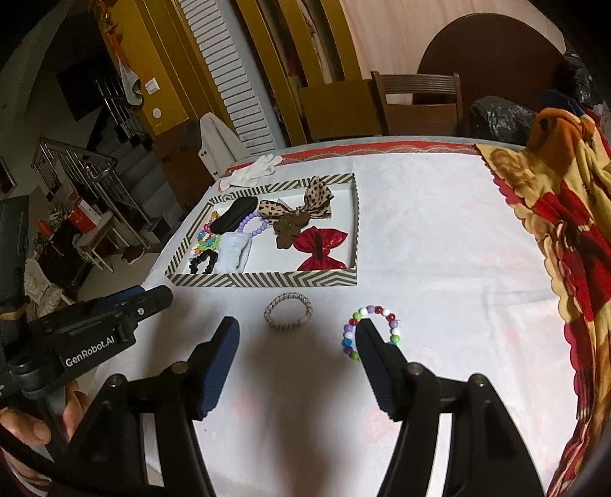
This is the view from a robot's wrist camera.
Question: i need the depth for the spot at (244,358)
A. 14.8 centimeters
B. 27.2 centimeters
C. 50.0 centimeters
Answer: B

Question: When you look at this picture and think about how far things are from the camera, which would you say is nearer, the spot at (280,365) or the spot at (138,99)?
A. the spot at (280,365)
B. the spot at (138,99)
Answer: A

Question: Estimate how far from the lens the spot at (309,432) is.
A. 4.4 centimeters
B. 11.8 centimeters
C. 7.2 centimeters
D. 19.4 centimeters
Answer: D

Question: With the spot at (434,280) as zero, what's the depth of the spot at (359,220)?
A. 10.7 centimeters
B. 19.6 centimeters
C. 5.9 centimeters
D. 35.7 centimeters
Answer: A

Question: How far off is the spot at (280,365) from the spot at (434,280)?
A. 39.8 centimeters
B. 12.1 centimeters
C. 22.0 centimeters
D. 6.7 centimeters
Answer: C

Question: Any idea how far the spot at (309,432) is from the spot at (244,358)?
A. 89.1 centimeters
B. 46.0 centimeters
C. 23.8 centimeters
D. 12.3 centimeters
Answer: D

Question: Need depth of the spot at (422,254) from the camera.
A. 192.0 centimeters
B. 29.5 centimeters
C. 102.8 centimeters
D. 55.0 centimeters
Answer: B

